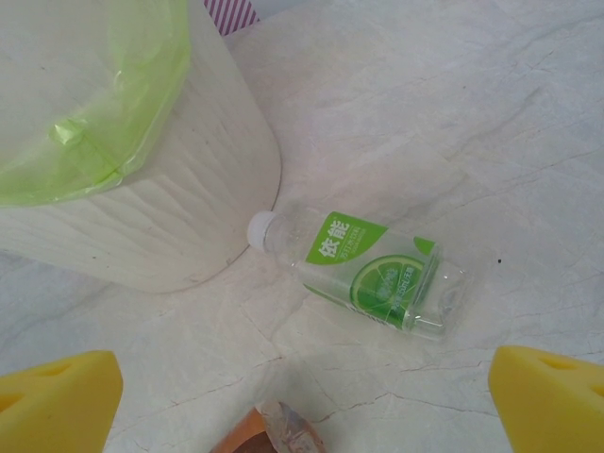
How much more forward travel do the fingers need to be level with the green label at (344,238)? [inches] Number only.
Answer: 5.7
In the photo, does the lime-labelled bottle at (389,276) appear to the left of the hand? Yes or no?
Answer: No.
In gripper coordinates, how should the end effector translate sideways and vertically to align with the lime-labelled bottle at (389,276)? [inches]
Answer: right 2.1, down 2.0
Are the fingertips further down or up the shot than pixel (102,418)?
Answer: Up.
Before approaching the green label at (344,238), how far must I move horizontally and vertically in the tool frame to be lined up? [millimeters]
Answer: right 28, down 40
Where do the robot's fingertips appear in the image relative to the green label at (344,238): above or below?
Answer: Below.
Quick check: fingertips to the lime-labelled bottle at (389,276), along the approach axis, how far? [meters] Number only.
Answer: 0.117
